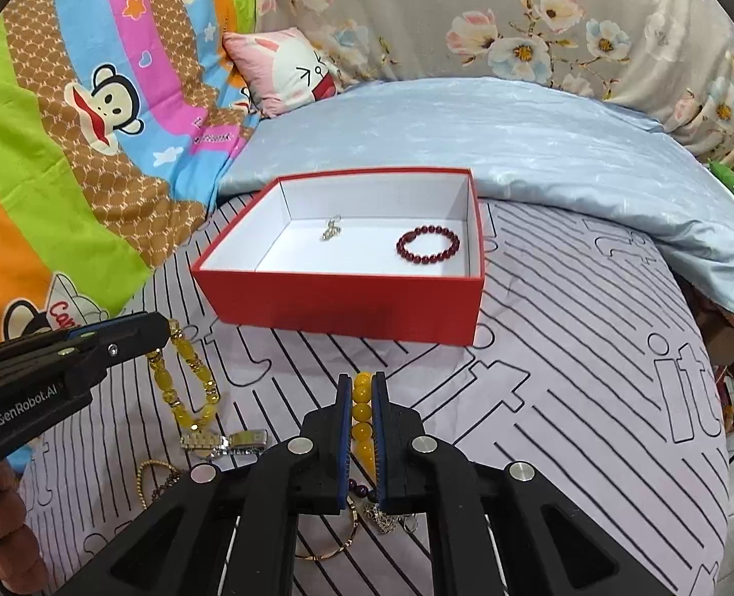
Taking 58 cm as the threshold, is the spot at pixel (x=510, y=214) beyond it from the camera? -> no
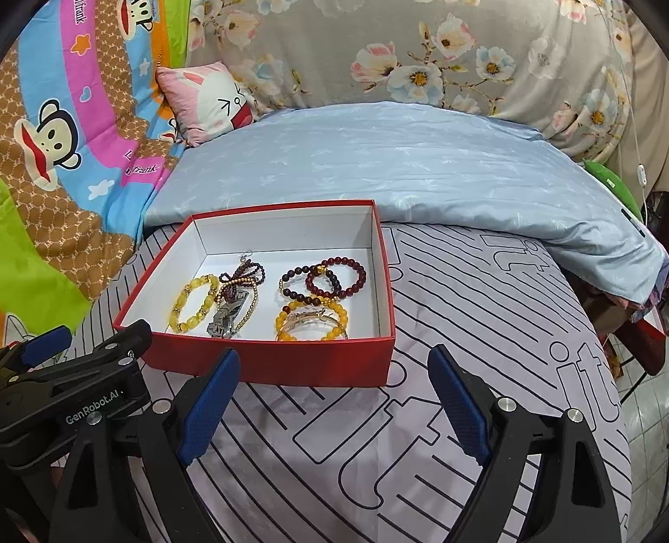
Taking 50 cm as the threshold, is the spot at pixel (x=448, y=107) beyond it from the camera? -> yes
